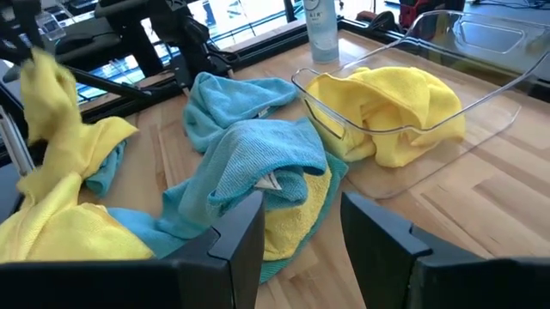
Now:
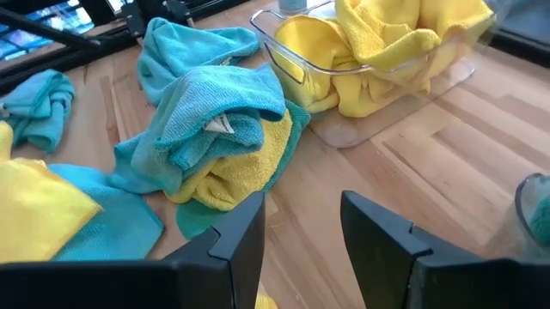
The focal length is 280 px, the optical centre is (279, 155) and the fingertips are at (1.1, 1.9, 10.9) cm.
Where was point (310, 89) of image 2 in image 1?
[348, 141]
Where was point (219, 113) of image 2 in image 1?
[268, 171]
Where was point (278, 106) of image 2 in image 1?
[321, 162]
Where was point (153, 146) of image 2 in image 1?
[208, 201]
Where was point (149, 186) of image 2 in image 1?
[195, 233]
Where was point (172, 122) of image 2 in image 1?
[225, 179]
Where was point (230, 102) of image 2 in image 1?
[278, 161]
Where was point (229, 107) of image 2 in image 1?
[278, 166]
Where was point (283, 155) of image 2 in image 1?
[322, 206]
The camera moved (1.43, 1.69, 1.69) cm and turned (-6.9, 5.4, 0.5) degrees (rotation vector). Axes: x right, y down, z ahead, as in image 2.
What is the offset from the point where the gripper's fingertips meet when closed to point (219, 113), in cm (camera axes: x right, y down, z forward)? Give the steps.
Same point in image 1: (268, 171)
Lens distortion: small
Corrected for the turn = (268, 171) rotated by (6.9, -5.4, -0.5) degrees = (241, 137)
Shift in y = 137 − 113 = 24 px
Pixels from centre = 137 − 155 = -18 px
Depth = (focal length × move down − pixels from centre × move ahead) ÷ shift = (280 × 1.69 − (-18) × 1.69) ÷ 24 = (473.2 − (-30.42)) ÷ 24 = 503.62 ÷ 24 = 21.0 cm
Right of the camera = (x − centre x) × depth ÷ focal length = (219 − 279) × 21.0 ÷ 280 = -4.5 cm
Down from the camera = (y − centre y) × depth ÷ focal length = (113 − 155) × 21.0 ÷ 280 = -3.1 cm
From the fingertips = (right, down, depth) − fingertips = (-4.5, -3.1, 21.0) − (1.1, 1.9, 10.9) = (-5.6, -5.0, 10.1) cm
Would the fingertips close on that exact spot? no
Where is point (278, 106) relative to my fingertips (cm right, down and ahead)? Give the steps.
Same point in image 1: (321, 162)
Lens distortion: small
Corrected for the turn = (321, 162) rotated by (6.9, -5.4, -0.5) degrees = (294, 128)
Shift in y = 128 − 106 = 22 px
Pixels from centre = 128 − 155 = -27 px
Depth = (focal length × move down − pixels from centre × move ahead) ÷ shift = (280 × 1.69 − (-27) × 1.69) ÷ 22 = (473.2 − (-45.63)) ÷ 22 = 518.83 ÷ 22 = 23.6 cm
Right of the camera = (x − centre x) × depth ÷ focal length = (278 − 279) × 23.6 ÷ 280 = -0.1 cm
Down from the camera = (y − centre y) × depth ÷ focal length = (106 − 155) × 23.6 ÷ 280 = -4.1 cm
From the fingertips = (right, down, depth) − fingertips = (-0.1, -4.1, 23.6) − (1.1, 1.9, 10.9) = (-1.2, -6.0, 12.7) cm
Would the fingertips close on that exact spot? no
